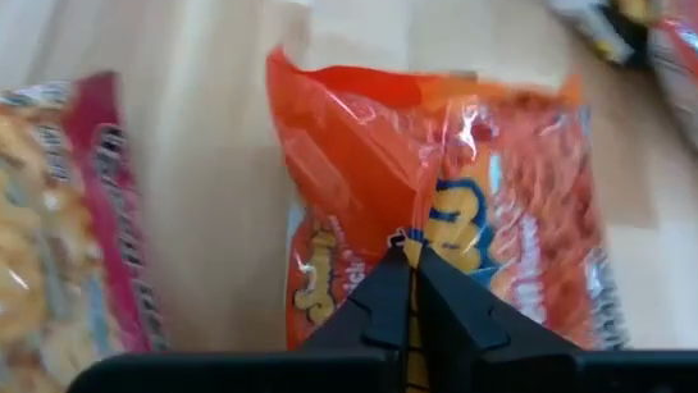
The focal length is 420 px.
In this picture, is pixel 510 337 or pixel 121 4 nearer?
pixel 510 337

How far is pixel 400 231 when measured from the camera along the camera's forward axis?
4.11 inches

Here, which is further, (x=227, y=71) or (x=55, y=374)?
(x=227, y=71)

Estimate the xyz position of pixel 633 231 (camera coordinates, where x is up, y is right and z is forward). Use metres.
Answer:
(-0.016, 0.134, 0.186)

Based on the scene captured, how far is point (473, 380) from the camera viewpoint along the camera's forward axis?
0.198 ft

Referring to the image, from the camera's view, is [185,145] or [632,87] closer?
[185,145]

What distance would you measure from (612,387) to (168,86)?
140 mm

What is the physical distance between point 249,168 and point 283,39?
0.178 feet

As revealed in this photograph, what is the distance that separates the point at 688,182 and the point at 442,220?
7.44 inches

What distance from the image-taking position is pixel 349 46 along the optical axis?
165 mm

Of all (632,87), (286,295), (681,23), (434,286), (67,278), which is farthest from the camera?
(632,87)

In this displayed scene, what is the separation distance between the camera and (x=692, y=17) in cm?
18.0

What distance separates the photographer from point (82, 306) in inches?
4.14

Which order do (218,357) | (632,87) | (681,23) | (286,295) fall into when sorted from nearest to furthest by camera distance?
1. (218,357)
2. (286,295)
3. (681,23)
4. (632,87)

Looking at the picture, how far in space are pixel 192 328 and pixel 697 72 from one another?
0.226m

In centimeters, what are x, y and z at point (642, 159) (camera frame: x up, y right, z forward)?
(1.9, 15.2, 20.5)

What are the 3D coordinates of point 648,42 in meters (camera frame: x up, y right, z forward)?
(0.078, 0.152, 0.200)

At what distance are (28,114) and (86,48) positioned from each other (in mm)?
32

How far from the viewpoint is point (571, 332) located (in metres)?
0.116

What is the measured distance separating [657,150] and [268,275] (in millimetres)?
213

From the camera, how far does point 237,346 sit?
4.66 inches

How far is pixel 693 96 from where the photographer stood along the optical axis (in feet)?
0.587

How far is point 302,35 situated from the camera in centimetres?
15.9
